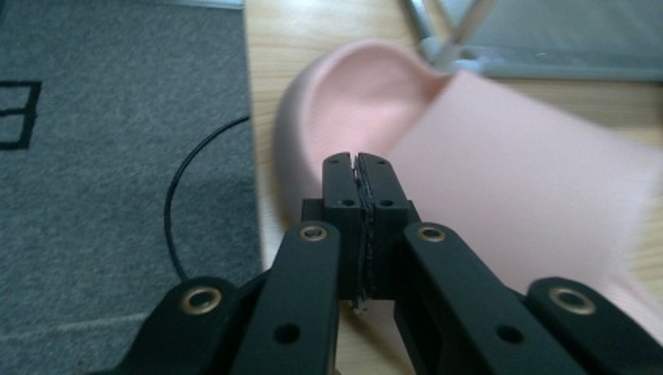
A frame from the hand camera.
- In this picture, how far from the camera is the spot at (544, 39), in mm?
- About 256 mm
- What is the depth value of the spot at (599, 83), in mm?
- About 255 mm
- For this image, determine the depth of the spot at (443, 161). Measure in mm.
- About 150 mm
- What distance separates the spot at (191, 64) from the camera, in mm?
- About 1014 mm
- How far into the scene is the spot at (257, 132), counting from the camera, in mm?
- About 169 mm
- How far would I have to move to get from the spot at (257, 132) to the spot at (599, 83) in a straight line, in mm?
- About 261 mm
